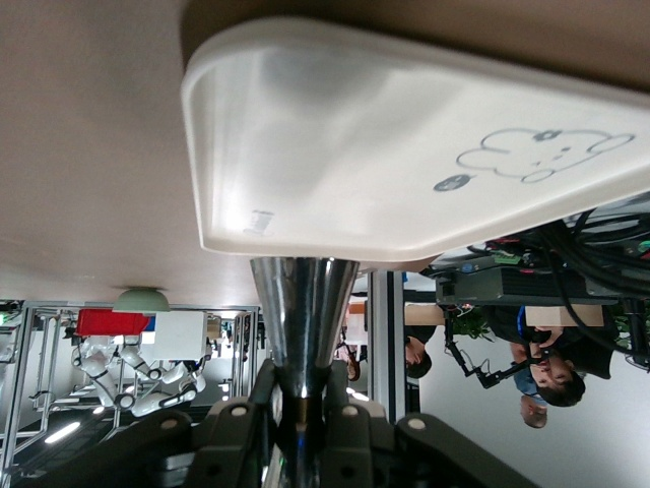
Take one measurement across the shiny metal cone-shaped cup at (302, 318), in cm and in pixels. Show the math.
True span ~ 5.0 cm
Opposite edges: (301, 398), (304, 258)
Span in the image = sqrt((304 - 301)**2 + (398 - 258)**2) = 140 px
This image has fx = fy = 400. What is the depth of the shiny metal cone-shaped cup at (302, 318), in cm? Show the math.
Distance from the camera = focal length * true span / span in the image = 400 * 5.0 / 140 = 14.3 cm
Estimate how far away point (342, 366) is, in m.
0.155
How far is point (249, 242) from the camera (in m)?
0.379
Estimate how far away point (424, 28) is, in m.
0.111
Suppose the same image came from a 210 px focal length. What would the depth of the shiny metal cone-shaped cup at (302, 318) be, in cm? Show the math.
Distance from the camera = focal length * true span / span in the image = 210 * 5.0 / 140 = 7.5 cm
